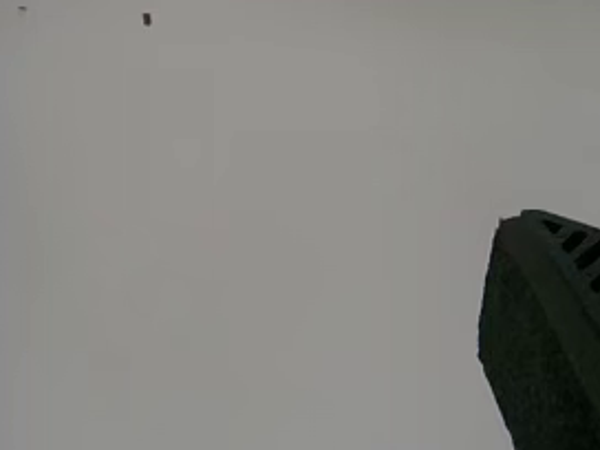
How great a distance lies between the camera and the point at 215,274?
1.268 ft

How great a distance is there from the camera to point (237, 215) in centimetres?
39.2

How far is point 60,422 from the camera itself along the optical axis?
0.37m

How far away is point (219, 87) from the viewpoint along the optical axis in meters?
0.40

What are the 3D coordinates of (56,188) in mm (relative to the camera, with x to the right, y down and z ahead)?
(-110, -17, 381)

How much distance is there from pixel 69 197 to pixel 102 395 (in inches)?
3.48

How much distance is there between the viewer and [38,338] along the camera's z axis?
37.1 cm

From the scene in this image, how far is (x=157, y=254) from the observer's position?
1.260 ft

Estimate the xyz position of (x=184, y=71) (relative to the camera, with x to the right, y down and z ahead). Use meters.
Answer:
(-0.055, -0.072, 0.398)

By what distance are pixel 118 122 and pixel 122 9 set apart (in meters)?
0.06

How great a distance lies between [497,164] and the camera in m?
0.41

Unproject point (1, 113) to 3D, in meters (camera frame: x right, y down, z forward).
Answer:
(-0.137, -0.051, 0.382)

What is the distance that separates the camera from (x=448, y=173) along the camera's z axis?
41.0cm

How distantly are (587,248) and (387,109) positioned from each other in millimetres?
313

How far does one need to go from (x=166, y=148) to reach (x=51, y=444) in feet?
0.45

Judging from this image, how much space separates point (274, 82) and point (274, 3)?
40 millimetres

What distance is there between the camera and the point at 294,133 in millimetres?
402

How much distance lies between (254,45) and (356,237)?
10.2 cm
